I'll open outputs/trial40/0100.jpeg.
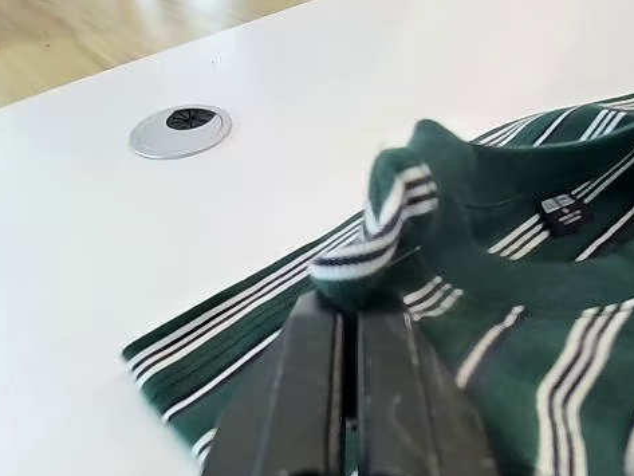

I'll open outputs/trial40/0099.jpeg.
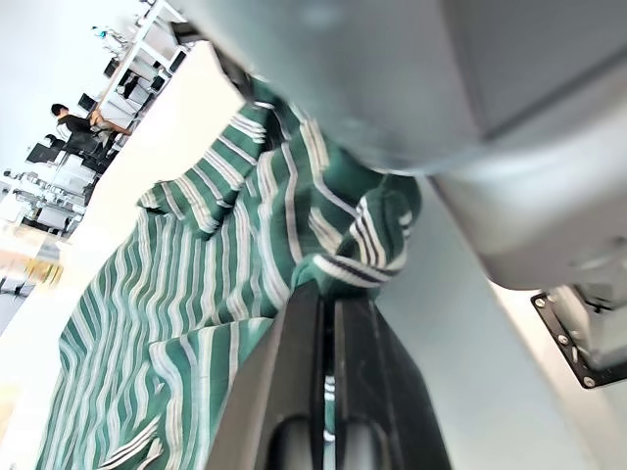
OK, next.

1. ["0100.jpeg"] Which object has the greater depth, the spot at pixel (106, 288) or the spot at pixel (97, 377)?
the spot at pixel (106, 288)
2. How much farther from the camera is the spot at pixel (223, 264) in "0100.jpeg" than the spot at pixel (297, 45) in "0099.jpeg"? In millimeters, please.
127 mm
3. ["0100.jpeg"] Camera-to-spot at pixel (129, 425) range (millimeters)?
141 mm
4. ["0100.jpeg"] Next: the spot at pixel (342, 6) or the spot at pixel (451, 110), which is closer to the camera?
the spot at pixel (451, 110)
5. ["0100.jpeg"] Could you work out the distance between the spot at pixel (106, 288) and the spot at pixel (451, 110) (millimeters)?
226 mm
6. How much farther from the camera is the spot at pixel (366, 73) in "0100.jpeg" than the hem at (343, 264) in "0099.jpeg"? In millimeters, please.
236 mm
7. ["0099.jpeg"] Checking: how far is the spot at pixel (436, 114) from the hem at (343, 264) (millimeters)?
45 mm
